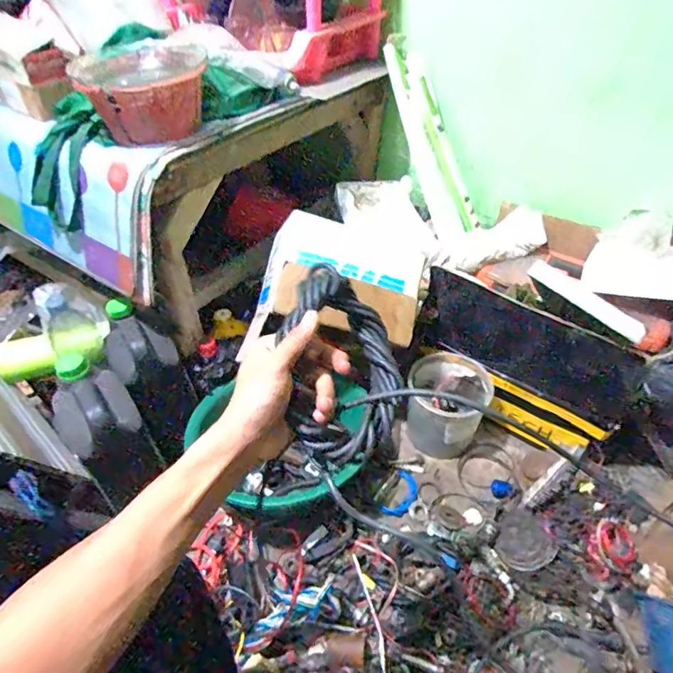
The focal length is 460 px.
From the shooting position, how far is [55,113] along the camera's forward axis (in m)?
0.815

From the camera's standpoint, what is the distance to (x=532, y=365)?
3.181ft

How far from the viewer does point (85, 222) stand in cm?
80.0

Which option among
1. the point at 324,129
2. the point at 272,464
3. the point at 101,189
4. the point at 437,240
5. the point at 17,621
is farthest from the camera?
the point at 437,240

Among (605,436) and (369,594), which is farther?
(605,436)

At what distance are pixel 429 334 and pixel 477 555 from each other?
0.439 meters

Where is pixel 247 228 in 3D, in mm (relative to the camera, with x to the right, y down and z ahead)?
(-193, -235, 1007)

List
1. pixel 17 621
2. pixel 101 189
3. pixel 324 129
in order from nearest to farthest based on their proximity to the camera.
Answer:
pixel 17 621 → pixel 101 189 → pixel 324 129

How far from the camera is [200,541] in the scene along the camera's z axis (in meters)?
0.858

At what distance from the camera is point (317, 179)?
109.4 centimetres

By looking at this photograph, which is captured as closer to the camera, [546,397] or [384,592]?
[384,592]

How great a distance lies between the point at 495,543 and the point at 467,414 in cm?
24.3

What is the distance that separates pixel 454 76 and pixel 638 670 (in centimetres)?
115.8

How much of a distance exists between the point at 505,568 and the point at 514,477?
7.61 inches

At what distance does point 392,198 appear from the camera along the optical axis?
3.962 ft

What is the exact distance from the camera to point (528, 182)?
109.3 centimetres

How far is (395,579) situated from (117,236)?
29.75 inches

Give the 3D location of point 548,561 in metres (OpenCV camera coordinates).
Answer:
(0.378, 0.401, 0.823)

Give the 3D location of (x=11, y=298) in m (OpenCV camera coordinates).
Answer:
(-0.921, -0.108, 1.307)

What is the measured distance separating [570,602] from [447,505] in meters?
0.250

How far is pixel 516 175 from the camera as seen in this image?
3.616 ft

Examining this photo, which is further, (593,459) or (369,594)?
(593,459)

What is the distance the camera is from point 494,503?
0.920m
